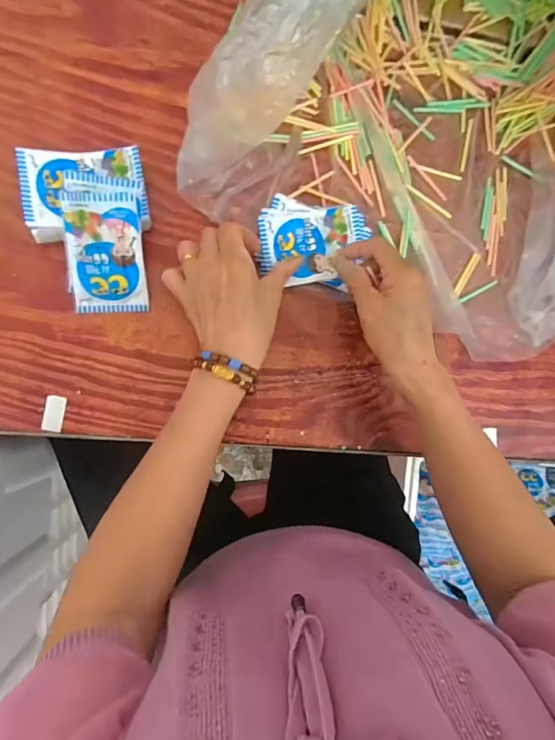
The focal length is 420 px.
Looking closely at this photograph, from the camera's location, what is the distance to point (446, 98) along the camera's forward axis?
1.531 feet

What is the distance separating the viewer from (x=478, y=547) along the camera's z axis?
349mm

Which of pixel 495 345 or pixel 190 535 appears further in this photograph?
pixel 495 345

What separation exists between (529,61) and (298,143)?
294mm

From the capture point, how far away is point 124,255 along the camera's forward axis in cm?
37.7

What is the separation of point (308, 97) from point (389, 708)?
504 mm

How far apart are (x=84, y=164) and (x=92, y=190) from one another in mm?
35

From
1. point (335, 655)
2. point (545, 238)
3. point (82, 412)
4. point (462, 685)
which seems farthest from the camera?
point (545, 238)

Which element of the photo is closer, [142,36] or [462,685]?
[462,685]

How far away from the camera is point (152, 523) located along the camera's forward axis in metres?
0.302

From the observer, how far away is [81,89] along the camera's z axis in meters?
0.409

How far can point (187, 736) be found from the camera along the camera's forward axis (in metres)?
0.183

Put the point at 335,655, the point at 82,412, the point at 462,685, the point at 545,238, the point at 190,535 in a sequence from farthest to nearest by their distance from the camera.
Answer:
the point at 545,238 > the point at 82,412 > the point at 190,535 > the point at 335,655 > the point at 462,685

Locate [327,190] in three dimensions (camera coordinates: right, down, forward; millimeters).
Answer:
(53, -189, 436)

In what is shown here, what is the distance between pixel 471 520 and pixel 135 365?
1.083 ft

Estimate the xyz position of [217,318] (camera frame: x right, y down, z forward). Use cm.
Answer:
(-5.0, -4.3, 34.3)

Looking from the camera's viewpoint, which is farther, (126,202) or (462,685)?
(126,202)

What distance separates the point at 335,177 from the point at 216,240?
0.163 metres

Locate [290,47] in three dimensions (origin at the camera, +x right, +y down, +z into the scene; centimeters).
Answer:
(0.9, -20.9, 26.8)

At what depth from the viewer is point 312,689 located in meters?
0.206

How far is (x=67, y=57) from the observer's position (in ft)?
1.333

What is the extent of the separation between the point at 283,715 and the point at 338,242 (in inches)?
14.58

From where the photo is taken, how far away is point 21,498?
47.4cm
